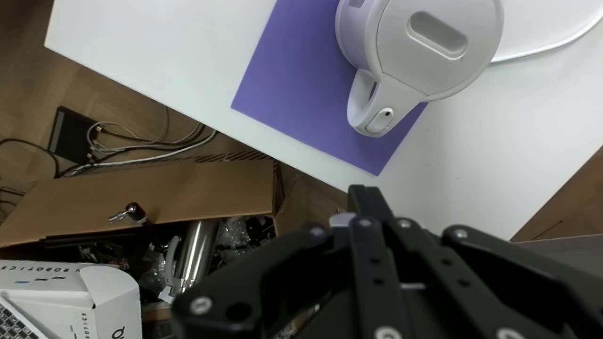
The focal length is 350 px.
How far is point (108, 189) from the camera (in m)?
1.018
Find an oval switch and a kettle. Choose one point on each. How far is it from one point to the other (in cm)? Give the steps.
Oval switch: pixel (378, 121), depth ≈ 34.5 cm
Kettle: pixel (435, 71), depth ≈ 31.5 cm
Difference in the image plane ≈ 6.2 cm
Depth difference = 34.5 - 31.5 = 3.0 cm
Straight-line distance = sqrt(difference in the image plane^2 + depth difference^2) = sqrt(6.2^2 + 3.0^2) = 6.9 cm
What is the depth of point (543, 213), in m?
1.584
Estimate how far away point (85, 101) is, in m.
1.216
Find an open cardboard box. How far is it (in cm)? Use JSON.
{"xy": [211, 192], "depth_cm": 95.0}
